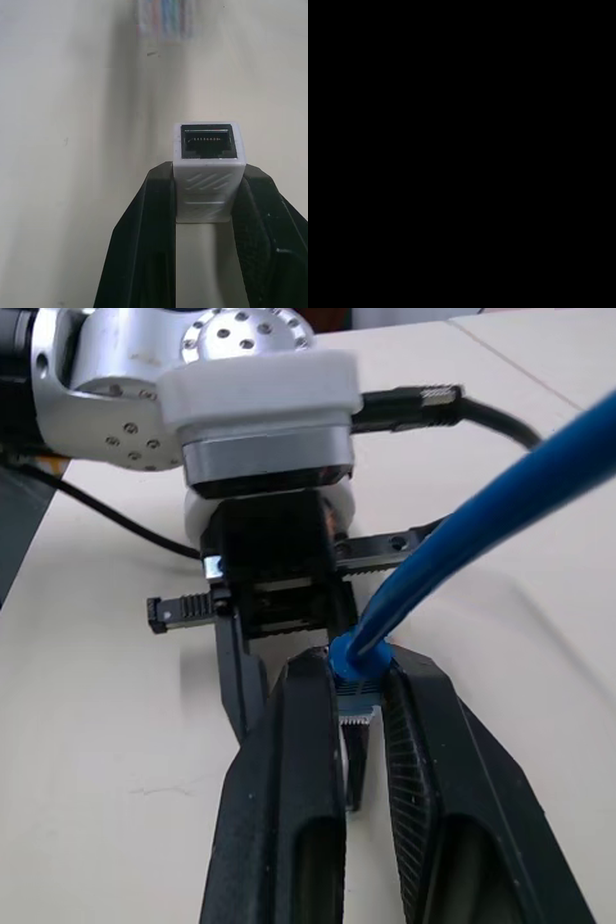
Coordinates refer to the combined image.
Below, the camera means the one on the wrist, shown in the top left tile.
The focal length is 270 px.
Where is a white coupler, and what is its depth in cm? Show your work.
Location: (207, 176)
Endpoints: (173, 172), (243, 172)
Size in the image = 243 - 173 = 70 px
True size: about 2.0 cm
Depth = focal length * true size / size in the image = 270 * 2.0 / 70 = 7.7 cm
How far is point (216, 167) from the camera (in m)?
0.076
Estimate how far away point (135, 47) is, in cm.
15.5
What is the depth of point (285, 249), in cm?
5.9
